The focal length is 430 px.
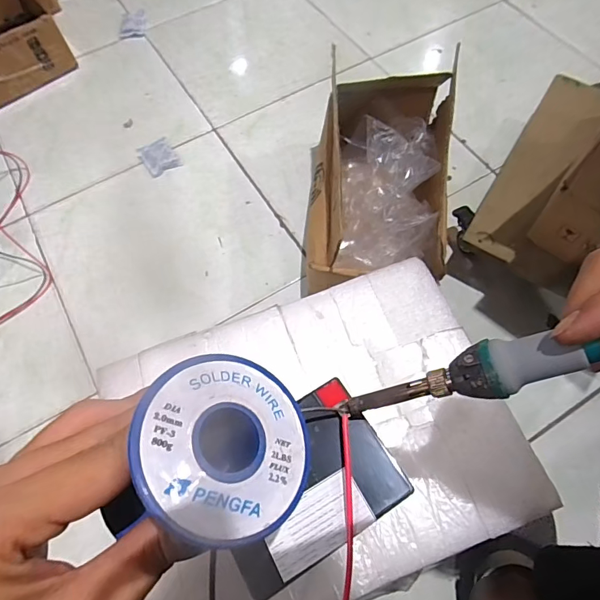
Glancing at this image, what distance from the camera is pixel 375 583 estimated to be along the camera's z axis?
0.275 meters

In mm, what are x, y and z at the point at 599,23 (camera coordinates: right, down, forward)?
(631, -582, 903)

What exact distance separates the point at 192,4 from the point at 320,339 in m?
1.067

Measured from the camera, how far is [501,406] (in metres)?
0.316

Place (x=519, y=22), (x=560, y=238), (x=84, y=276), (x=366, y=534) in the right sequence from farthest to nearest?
1. (x=519, y=22)
2. (x=84, y=276)
3. (x=560, y=238)
4. (x=366, y=534)

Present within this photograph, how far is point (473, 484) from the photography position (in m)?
0.296

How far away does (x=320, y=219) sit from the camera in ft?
2.215

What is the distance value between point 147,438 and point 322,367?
0.214 m

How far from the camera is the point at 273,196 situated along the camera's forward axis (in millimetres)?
809

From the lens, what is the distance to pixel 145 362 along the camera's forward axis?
13.48 inches

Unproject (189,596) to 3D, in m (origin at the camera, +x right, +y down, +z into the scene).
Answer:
(-0.070, 0.189, 0.273)

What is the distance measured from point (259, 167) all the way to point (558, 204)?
0.518m

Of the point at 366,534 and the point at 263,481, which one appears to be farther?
the point at 366,534

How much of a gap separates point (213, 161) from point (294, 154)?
16.2 centimetres

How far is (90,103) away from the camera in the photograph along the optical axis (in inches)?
36.74

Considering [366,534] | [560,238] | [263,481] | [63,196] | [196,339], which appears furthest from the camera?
[63,196]

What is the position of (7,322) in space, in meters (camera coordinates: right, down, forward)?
(-0.489, 0.037, 0.720)

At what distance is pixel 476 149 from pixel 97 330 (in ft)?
2.542

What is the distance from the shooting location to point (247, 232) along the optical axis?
0.779 metres

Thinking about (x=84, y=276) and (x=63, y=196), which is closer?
(x=84, y=276)

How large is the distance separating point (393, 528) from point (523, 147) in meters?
0.677

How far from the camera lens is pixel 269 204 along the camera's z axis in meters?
0.803

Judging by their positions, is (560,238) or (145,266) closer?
(560,238)
